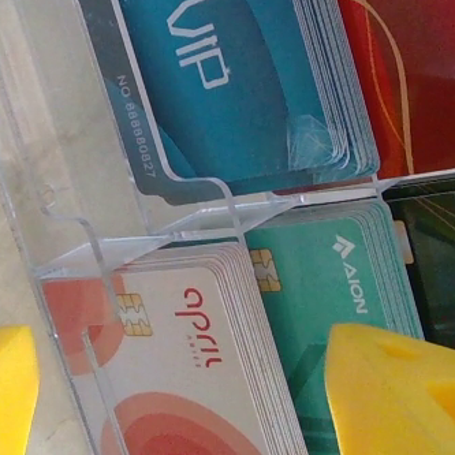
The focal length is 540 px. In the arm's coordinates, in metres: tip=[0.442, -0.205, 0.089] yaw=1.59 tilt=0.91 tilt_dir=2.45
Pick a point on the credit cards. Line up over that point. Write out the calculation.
Credit cards: pixel (212, 26)
Spot straight below the gripper: (18, 319)
Offset right in the picture ~ 0.015 m
Offset up in the picture ~ 0.067 m
Picture right, in the arm's axes = (cos(yaw), sin(yaw)) = (cos(1.59), sin(1.59)) = (-0.019, 1.000)
Picture up, in the arm's axes = (-sin(yaw), cos(yaw)) = (-1.000, -0.019)
Move = offset right * picture right + offset up * picture up = 0.015 * (-0.019, 1.000) + 0.067 * (-1.000, -0.019) = (-0.067, 0.014) m
Goal = tip + move = (0.442, -0.205) + (-0.067, 0.014) = (0.375, -0.191) m
Length of the move = sqrt((-0.067)**2 + 0.014**2) = 0.068 m
Lined up before moving (within 0.02 m)? 0.068 >= 0.02, so no
